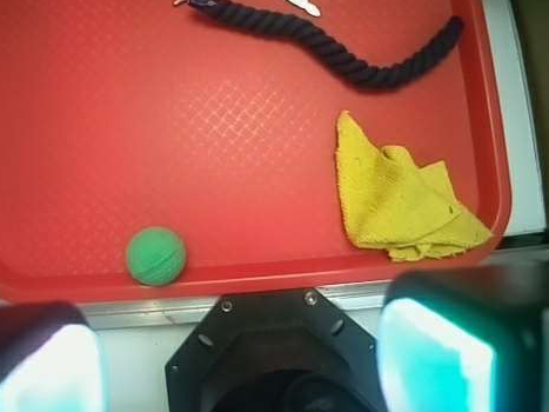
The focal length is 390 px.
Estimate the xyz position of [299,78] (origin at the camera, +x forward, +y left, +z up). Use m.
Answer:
(0.298, -0.020, 0.099)

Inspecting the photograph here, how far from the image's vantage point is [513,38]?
0.33 m

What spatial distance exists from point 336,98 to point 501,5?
0.17 m

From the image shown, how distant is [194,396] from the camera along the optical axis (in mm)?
266

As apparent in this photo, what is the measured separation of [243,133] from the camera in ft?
0.96

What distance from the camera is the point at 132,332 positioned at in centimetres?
28.2

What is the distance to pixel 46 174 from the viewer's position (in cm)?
27.6

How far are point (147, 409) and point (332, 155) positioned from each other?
0.776 feet

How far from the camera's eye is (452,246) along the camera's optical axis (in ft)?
0.95

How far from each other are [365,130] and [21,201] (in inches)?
10.54

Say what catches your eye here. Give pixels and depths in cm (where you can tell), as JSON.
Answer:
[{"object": "green rubber ball", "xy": [156, 257], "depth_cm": 24.9}, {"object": "soft yellow terry cloth", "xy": [402, 199], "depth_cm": 27.6}, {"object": "dark blue rope", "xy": [347, 52]}, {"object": "red plastic tray", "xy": [77, 114], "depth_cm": 27.9}]

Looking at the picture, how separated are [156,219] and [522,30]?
34.3 cm

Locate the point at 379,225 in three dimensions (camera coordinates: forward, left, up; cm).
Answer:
(27.7, -7.3, -1.4)

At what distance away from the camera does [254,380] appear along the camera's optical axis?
0.21 m

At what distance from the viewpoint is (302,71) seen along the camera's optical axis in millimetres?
299
